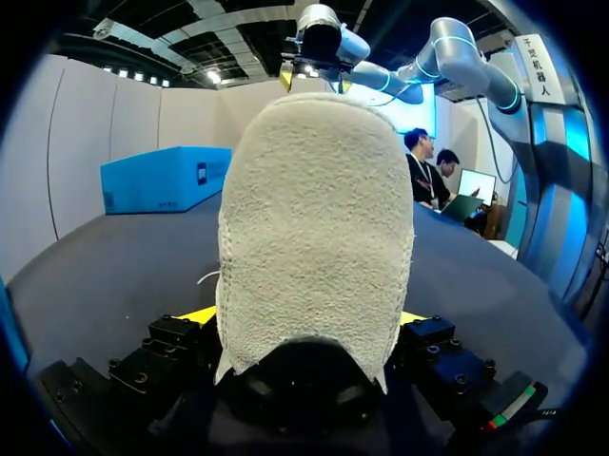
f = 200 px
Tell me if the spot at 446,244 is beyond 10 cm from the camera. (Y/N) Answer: Y
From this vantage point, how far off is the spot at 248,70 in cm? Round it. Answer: 383 cm
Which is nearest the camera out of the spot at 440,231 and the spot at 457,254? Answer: The spot at 457,254
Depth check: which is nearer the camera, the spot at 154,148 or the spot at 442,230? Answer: The spot at 442,230
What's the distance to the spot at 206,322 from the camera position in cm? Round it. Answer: 8 cm
